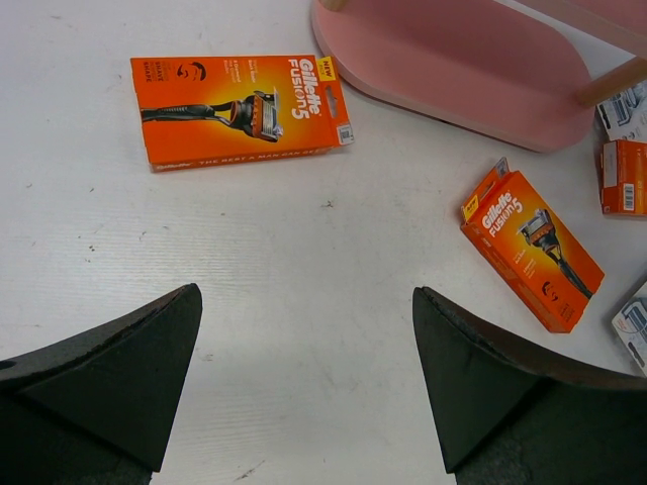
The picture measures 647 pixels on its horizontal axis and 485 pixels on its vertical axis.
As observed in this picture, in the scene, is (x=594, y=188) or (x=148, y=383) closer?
(x=148, y=383)

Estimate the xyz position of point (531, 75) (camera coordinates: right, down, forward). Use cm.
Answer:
(26.2, -21.5, 49.2)

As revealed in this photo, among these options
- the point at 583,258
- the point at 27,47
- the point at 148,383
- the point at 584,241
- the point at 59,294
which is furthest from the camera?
the point at 584,241

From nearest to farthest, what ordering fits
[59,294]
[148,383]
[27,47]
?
[148,383], [59,294], [27,47]

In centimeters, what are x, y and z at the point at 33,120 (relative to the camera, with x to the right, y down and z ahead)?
(-24.3, -10.7, 33.2)

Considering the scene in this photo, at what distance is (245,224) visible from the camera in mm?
375

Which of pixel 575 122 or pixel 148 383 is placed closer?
pixel 148 383

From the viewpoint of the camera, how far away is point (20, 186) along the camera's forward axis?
0.32 meters

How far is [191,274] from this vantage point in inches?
13.88

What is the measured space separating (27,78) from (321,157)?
0.880ft

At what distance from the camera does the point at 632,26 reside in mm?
303

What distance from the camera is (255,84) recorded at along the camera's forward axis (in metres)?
0.38

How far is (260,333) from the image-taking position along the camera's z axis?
363mm

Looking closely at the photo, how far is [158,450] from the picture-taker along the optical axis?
0.11m

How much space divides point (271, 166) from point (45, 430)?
34.6 centimetres

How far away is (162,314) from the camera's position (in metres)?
0.11

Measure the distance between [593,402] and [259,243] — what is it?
340mm

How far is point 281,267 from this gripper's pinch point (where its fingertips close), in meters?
0.23

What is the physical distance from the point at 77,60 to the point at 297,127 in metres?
0.20

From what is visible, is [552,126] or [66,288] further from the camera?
[552,126]

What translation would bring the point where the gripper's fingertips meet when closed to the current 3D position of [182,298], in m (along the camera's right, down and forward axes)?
(-0.040, 0.000, -0.020)

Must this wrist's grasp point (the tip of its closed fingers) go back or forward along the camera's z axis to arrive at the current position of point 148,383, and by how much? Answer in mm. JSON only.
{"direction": "back", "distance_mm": 45}

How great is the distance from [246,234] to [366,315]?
0.14 metres

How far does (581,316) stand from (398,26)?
1.288 ft

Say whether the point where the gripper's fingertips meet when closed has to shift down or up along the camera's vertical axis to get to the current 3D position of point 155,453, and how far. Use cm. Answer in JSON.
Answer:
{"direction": "down", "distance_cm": 4.1}

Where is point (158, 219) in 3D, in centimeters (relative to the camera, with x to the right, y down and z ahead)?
(-14.4, -2.4, 35.1)

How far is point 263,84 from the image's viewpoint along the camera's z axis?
1.244 feet
